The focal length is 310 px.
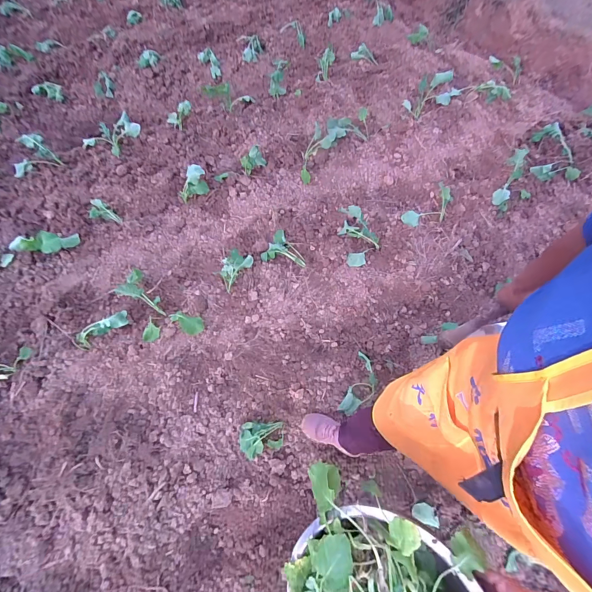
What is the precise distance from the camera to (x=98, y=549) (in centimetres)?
113.6

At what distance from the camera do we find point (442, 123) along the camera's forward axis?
1.763 meters

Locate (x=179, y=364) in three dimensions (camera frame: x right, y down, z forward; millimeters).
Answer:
(-508, 295, 1387)

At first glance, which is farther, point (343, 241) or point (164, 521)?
point (343, 241)

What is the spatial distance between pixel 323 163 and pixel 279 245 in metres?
0.646

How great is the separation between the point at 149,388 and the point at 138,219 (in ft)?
2.971

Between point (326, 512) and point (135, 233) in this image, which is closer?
point (326, 512)

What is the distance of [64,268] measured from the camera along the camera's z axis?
5.431ft

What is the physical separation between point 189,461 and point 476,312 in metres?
1.320

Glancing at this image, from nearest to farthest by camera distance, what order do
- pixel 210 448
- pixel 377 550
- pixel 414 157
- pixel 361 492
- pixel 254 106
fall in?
pixel 377 550
pixel 361 492
pixel 210 448
pixel 414 157
pixel 254 106

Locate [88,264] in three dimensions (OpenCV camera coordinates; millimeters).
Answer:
(-1100, -174, 1664)

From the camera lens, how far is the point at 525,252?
1399 millimetres

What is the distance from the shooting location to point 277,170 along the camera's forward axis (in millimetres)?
1773

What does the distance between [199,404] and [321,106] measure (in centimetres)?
191.8

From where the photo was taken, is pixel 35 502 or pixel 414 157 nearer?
pixel 35 502

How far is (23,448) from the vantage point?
136.1cm

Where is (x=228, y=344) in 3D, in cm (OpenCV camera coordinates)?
(-30.3, 21.7, 142.5)

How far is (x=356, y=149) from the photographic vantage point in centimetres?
178.2

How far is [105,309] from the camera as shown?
5.083 ft

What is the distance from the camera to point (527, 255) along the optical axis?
54.51 inches

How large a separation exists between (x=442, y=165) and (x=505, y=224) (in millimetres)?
483

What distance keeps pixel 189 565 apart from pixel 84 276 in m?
1.361

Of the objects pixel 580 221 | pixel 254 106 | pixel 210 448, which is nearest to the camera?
pixel 210 448
